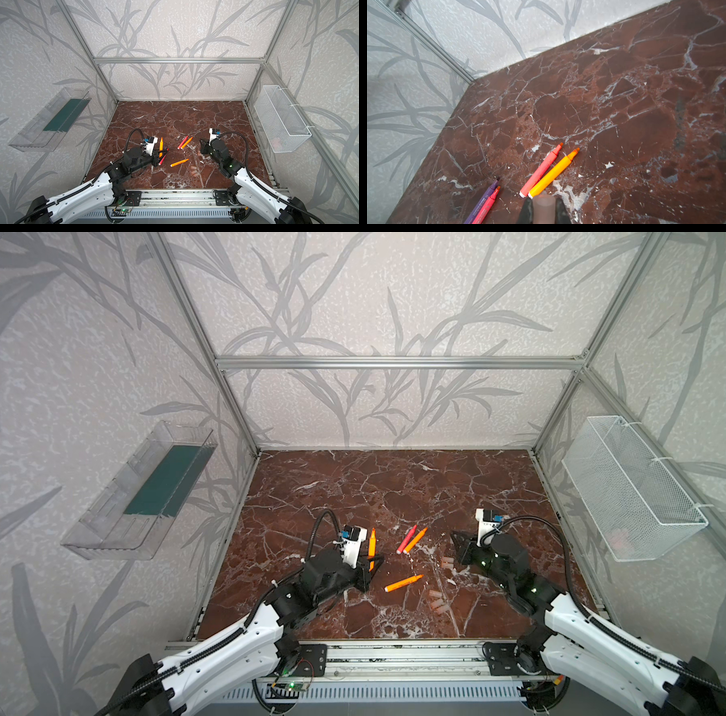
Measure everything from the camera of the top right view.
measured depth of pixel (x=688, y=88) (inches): 9.8
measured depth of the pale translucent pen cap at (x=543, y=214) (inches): 3.0
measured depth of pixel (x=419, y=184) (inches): 19.5
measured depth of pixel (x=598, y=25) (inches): 19.5
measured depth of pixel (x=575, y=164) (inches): 10.6
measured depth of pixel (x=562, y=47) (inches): 20.5
